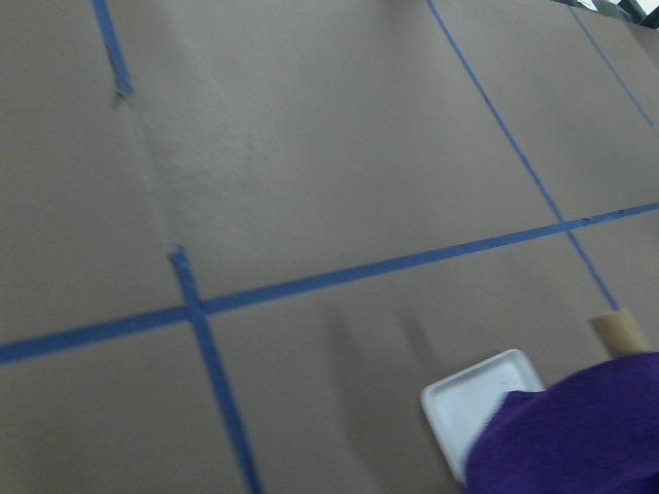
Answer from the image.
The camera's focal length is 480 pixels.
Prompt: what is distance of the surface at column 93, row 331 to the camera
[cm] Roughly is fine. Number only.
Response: 25

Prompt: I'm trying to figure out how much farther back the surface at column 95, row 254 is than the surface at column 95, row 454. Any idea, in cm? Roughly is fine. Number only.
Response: 4

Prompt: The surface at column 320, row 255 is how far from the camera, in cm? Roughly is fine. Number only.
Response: 34

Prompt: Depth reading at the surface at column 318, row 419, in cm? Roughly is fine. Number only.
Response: 29

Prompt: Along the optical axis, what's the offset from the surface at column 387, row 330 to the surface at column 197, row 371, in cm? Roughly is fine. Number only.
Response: -7

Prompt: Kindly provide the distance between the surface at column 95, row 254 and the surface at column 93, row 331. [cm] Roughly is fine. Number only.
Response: 5

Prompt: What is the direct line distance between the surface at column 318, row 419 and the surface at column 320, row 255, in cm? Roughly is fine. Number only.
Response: 11

